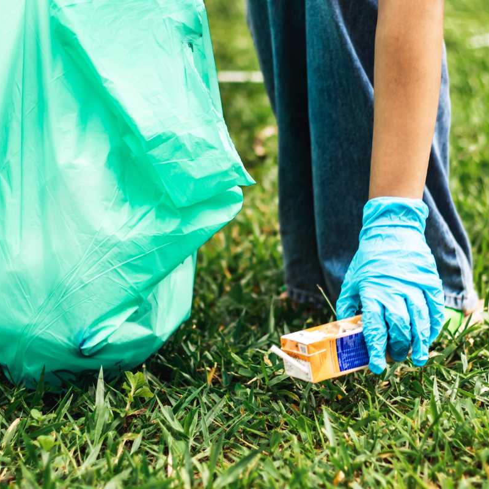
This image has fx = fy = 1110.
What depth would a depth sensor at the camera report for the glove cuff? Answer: 1.27 m
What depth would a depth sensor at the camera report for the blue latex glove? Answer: 1.25 m
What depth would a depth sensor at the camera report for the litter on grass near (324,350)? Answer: 1.20 m
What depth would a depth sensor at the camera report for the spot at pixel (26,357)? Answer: 1.25 m
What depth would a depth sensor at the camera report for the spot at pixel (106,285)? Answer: 1.21 m
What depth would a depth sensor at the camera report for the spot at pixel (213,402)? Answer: 1.30 m
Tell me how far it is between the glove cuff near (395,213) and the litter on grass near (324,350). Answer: 0.19 m
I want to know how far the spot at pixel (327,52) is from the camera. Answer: 1.37 m
